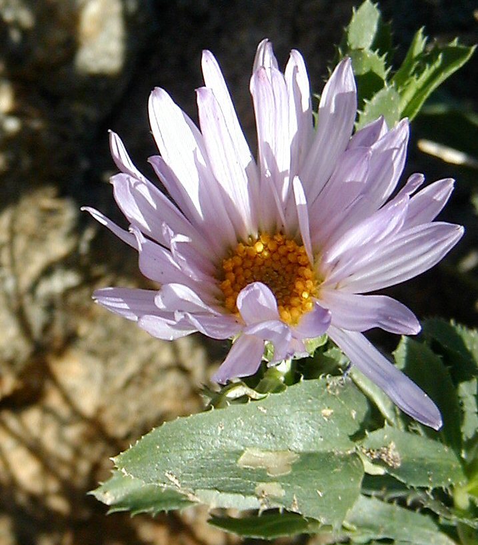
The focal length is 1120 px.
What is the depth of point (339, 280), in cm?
15.7
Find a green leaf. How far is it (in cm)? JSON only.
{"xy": [263, 453], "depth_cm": 15.3}
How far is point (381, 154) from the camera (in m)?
0.152
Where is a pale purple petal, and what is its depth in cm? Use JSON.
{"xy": [189, 168], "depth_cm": 16.3}
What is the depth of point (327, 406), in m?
0.157
